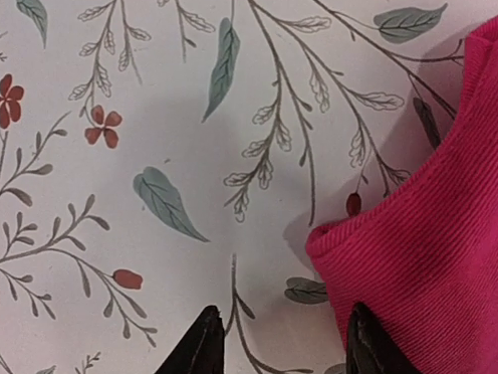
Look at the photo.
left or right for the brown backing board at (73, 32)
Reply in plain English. This photo doesn't show any brown backing board.
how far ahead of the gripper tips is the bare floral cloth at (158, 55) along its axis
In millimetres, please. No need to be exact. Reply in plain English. In the pointing direction, the distance still to close between the jaws and the bare floral cloth at (158, 55) is 50 mm.
